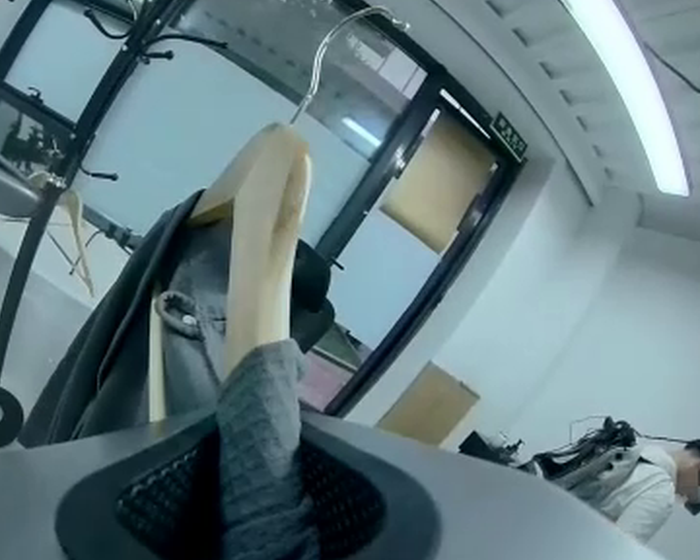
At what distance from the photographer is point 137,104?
48.35 inches

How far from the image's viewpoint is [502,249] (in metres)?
1.951

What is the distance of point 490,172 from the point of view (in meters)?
2.097

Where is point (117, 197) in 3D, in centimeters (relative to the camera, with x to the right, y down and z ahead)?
(-133.9, -50.5, 133.2)

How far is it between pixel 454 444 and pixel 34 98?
3.784 metres

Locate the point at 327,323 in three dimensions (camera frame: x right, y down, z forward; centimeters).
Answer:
(-7.1, 14.6, 97.9)

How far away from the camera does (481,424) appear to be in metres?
2.158

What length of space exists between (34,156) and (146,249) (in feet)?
7.052

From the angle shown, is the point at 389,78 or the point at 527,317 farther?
the point at 527,317

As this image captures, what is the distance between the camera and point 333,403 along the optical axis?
230.9cm

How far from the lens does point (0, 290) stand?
59.0 centimetres

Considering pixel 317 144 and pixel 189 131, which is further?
pixel 317 144

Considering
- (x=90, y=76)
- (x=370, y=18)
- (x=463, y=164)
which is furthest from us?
(x=463, y=164)

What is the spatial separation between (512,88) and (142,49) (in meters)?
1.981

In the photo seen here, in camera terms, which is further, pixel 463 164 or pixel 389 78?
pixel 463 164

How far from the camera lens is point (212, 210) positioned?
0.143m

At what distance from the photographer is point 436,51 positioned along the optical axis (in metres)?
1.619

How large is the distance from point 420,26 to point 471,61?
36.3 cm

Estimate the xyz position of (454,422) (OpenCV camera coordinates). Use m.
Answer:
(0.825, 1.062, 2.166)

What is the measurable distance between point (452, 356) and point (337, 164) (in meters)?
1.437

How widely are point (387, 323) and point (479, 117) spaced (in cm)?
156.7

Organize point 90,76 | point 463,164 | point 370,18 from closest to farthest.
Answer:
point 90,76 < point 370,18 < point 463,164

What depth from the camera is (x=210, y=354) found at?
12.8cm
